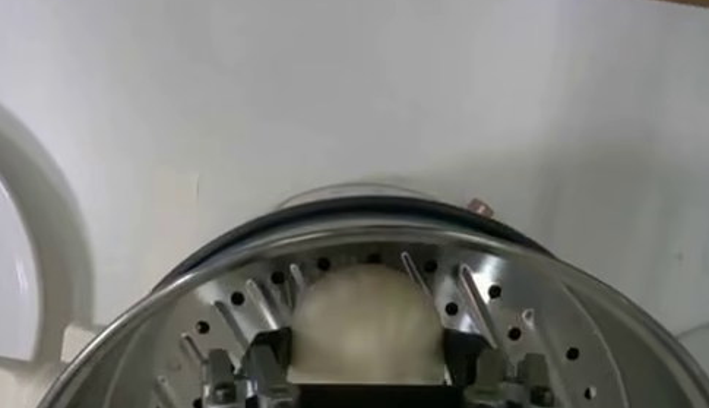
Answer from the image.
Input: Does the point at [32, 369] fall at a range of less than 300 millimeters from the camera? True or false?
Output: True
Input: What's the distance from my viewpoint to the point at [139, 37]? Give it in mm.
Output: 353 millimeters
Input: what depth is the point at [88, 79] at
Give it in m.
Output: 0.354 meters
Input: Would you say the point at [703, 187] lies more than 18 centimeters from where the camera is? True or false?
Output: True
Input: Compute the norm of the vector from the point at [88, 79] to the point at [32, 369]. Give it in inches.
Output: 9.4 inches
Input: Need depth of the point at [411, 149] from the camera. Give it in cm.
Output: 37.4 centimeters
